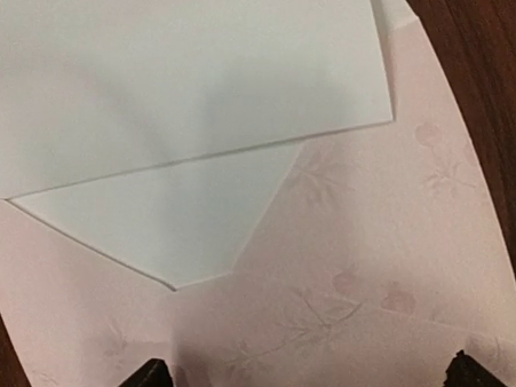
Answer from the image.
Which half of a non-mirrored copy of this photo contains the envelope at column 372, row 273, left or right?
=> right
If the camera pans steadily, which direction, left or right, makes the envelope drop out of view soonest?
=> left
